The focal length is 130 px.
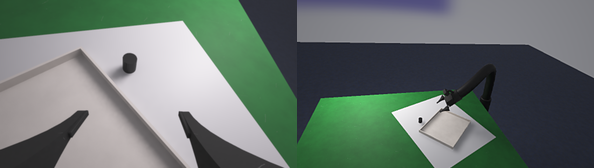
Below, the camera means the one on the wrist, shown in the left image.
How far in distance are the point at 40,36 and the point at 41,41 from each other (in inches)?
0.62

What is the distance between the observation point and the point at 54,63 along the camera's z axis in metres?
0.214

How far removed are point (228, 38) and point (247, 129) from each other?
239 millimetres

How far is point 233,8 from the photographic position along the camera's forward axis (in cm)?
43.7

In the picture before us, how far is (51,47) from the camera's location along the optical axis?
0.241 metres

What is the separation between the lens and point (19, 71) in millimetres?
209

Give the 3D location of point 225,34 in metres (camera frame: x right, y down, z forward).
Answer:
(0.208, -0.134, 0.354)

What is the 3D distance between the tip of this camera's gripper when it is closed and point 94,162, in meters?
0.109

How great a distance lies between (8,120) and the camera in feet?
0.558

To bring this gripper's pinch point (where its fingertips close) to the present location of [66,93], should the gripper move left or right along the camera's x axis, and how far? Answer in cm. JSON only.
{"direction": "left", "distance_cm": 11.2}

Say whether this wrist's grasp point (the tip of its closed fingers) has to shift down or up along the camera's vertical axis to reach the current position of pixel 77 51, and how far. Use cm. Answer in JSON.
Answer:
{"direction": "up", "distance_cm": 8.0}

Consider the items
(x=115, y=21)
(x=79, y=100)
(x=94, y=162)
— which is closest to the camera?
(x=94, y=162)

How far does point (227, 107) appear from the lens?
0.785 ft

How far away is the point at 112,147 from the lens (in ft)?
0.572

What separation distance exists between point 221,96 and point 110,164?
220 millimetres

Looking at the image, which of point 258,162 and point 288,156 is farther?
point 288,156

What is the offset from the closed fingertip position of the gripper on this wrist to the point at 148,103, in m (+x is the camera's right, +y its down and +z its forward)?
(0.013, 0.008, 0.111)

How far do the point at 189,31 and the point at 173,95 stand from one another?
193mm

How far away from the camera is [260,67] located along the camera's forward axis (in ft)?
1.019

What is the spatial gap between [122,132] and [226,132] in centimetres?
16.6

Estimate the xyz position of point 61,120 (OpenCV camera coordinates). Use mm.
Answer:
(-120, 51, 180)

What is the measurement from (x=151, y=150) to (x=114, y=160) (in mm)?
50

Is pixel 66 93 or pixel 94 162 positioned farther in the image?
pixel 66 93

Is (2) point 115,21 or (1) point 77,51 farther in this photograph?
(2) point 115,21

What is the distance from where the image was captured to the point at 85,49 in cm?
25.1

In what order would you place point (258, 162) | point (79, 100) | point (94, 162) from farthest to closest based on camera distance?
point (79, 100)
point (94, 162)
point (258, 162)

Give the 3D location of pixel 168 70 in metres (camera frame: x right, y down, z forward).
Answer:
(0.039, -0.027, 0.259)
